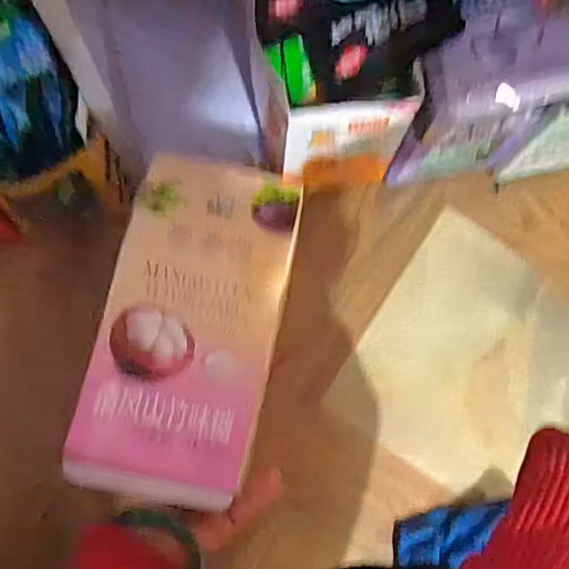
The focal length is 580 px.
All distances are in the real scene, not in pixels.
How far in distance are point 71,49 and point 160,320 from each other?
0.185 m

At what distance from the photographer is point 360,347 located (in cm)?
62.3

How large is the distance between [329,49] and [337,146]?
0.078 metres

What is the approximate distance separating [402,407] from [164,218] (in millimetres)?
328

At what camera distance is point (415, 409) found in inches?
24.39

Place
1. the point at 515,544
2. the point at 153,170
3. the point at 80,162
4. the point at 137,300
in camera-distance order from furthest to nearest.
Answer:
the point at 80,162, the point at 153,170, the point at 137,300, the point at 515,544

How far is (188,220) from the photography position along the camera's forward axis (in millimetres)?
451

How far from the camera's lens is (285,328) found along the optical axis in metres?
0.615

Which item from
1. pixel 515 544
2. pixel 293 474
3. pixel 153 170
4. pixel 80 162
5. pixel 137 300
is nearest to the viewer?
pixel 515 544

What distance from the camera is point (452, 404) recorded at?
2.045 ft

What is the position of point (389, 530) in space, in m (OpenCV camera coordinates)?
(0.112, 0.263, 0.586)

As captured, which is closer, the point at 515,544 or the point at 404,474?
the point at 515,544

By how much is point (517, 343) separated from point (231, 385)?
1.218 feet

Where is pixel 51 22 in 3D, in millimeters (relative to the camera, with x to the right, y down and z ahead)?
(-142, -157, 407)

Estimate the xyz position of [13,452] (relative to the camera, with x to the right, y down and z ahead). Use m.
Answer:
(-0.270, 0.169, 0.585)

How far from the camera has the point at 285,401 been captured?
1.962 feet

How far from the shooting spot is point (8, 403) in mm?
605

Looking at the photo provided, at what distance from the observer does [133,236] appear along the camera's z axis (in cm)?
43.7

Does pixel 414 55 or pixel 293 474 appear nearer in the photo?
pixel 414 55

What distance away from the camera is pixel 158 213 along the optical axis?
1.475ft

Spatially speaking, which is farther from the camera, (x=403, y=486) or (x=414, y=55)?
(x=403, y=486)

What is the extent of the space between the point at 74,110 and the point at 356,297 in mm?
317

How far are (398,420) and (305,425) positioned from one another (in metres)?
0.104
